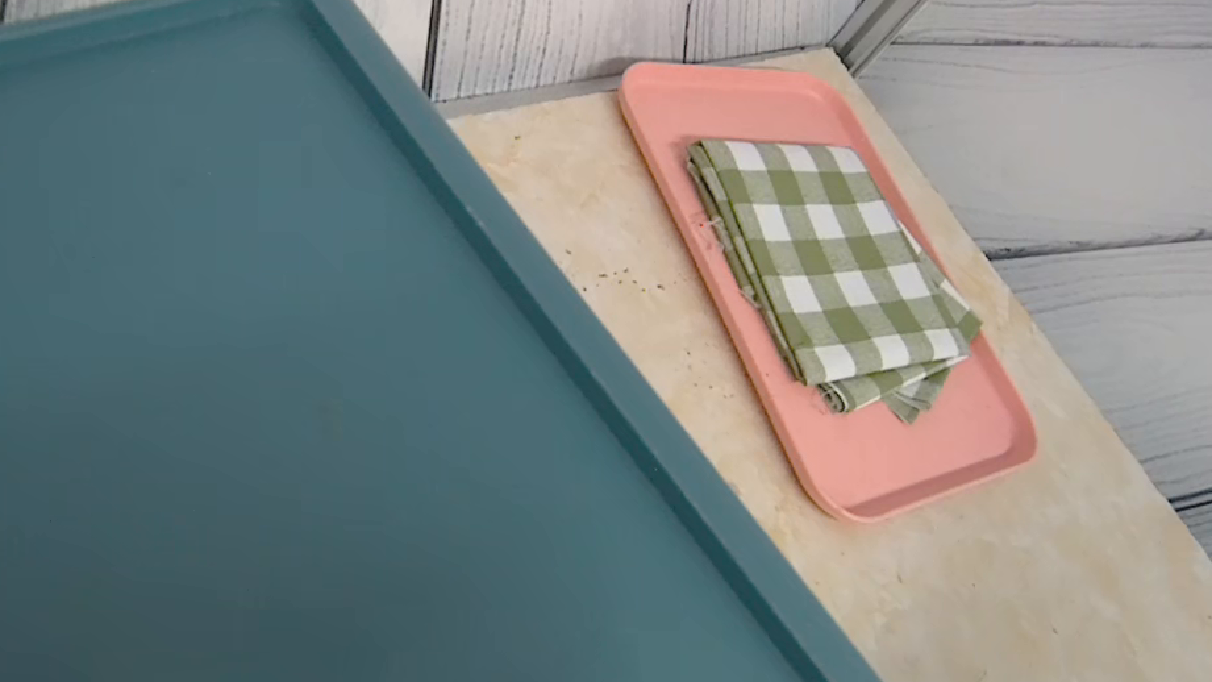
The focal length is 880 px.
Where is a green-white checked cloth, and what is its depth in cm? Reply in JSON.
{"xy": [869, 317], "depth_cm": 55.1}
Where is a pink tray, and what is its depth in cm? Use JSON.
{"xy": [869, 465], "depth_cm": 50.9}
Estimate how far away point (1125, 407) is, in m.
0.70
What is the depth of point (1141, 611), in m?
0.56
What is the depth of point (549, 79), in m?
0.57
